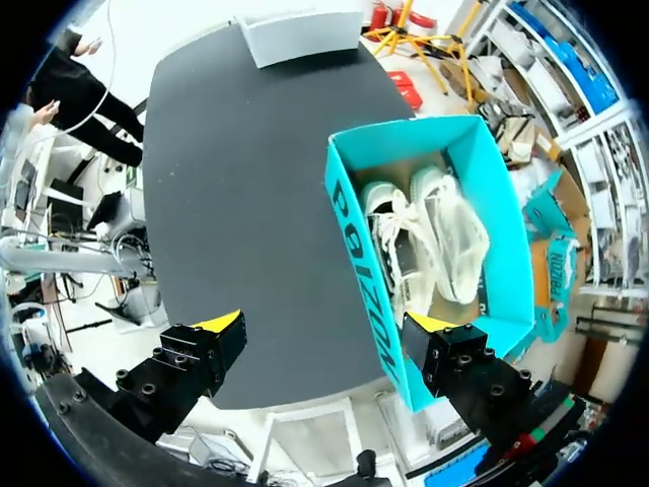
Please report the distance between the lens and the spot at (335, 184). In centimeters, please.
Estimated at 29.6 cm.
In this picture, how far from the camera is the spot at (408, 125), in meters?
0.256 m, roughly.
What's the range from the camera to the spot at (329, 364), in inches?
Close to 14.5 in.
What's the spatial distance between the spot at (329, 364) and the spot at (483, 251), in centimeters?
~35.6 cm
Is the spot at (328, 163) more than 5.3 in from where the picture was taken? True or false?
True
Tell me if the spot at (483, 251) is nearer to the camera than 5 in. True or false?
False
